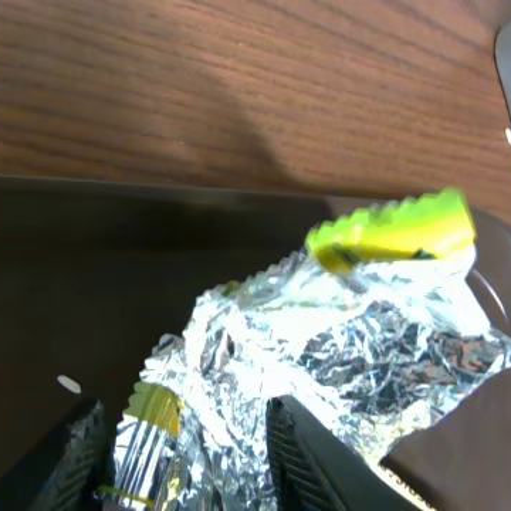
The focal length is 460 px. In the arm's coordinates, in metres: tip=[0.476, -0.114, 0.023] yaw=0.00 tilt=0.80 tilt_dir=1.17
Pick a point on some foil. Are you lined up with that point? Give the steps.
Foil: pixel (372, 341)
Spot straight below the gripper: (183, 419)
Error right in the picture: about 0.038 m
Error up in the picture: about 0.017 m
Picture right, in the arm's axes = (cos(yaw), sin(yaw)) = (cos(0.00), sin(0.00)) = (1.000, 0.000)
Picture up, in the arm's axes = (-sin(yaw), cos(yaw)) = (0.000, 1.000)
Move = error right * picture right + error up * picture up = 0.038 * (1.000, 0.000) + 0.017 * (0.000, 1.000) = (0.038, 0.017) m
New position = tip + move = (0.476, -0.114) + (0.038, 0.017) = (0.514, -0.097) m
Length of the move = sqrt(0.038^2 + 0.017^2) = 0.042 m
Lined up (within 0.02 m)? 0.042 >= 0.02, so no
